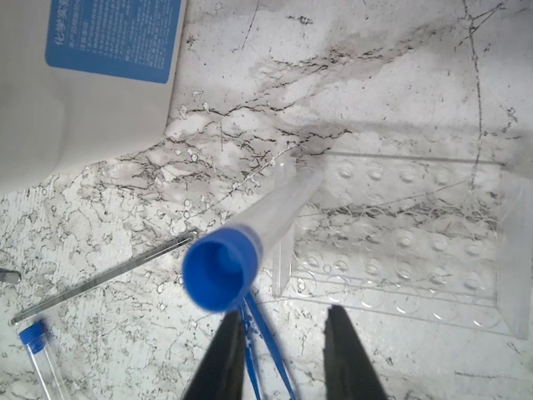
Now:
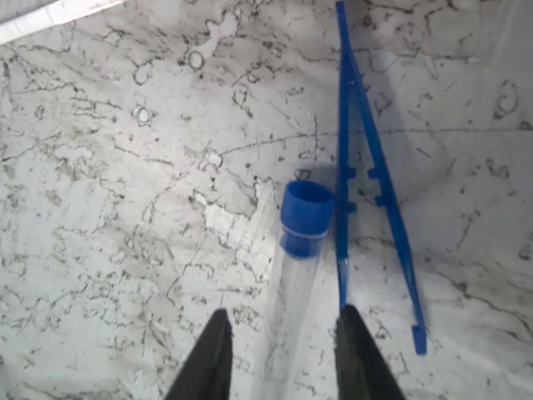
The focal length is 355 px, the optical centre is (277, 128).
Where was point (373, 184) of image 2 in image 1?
[259, 327]
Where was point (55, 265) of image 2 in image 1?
[126, 389]
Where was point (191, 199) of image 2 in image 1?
[186, 345]
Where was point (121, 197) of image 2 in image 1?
[155, 348]
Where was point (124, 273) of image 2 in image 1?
[159, 389]
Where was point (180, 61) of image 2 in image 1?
[174, 282]
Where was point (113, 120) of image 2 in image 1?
[149, 310]
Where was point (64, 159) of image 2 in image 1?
[129, 332]
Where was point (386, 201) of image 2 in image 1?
[266, 335]
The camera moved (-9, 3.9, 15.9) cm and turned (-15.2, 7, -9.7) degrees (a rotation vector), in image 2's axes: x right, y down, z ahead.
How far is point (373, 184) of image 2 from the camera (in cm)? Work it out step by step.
In image 1: (259, 327)
Lens distortion: small, but non-square pixels can throw off triangulation
Depth ≈ 11.1 cm
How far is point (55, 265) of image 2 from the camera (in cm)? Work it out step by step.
In image 1: (126, 389)
Lens distortion: small, but non-square pixels can throw off triangulation
Depth ≈ 14.3 cm
